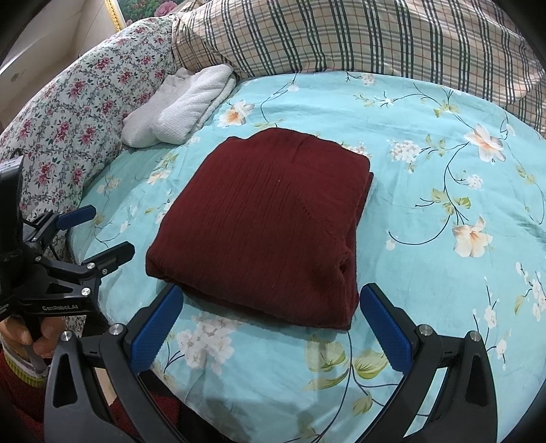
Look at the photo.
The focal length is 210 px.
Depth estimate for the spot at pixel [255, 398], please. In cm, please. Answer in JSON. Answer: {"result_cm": 15.3}
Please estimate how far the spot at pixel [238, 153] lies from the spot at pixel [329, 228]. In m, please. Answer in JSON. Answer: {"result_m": 0.157}
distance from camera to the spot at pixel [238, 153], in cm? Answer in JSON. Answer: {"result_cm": 26.3}
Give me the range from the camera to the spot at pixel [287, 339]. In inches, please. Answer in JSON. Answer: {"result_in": 7.2}
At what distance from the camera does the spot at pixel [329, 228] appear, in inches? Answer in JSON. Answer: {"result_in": 7.2}
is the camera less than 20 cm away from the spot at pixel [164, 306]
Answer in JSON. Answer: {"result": true}
